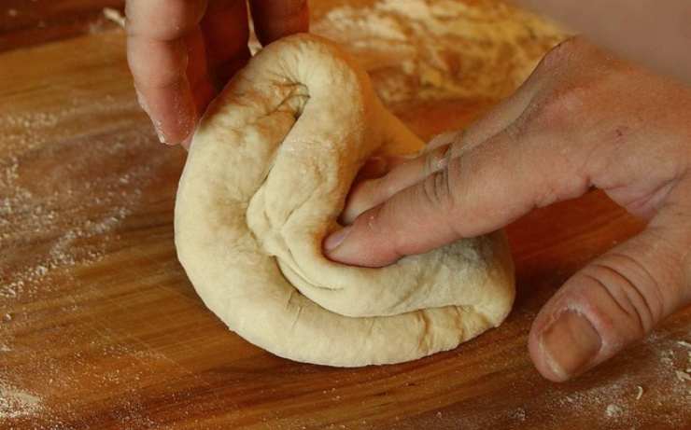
Prompt: Of the two, pixel (x=168, y=343) and pixel (x=621, y=81), which one is farther back?
[A] pixel (x=621, y=81) [B] pixel (x=168, y=343)
Response: [B]

Prompt: the depth at pixel (x=35, y=166)?
[A] 160.5 in [B] 74.0 in [C] 34.1 in [D] 15.7 in
Response: [D]

Prompt: Tell me how far into the scene the dough @ (x=298, y=202) sits, measured from the camera.
[A] 19.8 in [B] 29.9 in [C] 13.2 in [D] 8.7 in
Response: [C]

Prompt: Give me the range from the camera to pixel (x=59, y=123).
[A] 26.8 in [B] 10.1 in [C] 16.5 in [D] 6.2 in
Response: [C]

Prompt: So how far is pixel (x=35, y=166) from the dough @ (x=298, y=202)?
[A] 2.3 in [B] 4.5 in [C] 1.2 in
Response: [B]

Prompt: Q: distance between pixel (x=59, y=123) and pixel (x=621, y=81)?
[A] 5.9 in [B] 8.6 in [C] 18.0 in [D] 12.4 in
Response: [B]

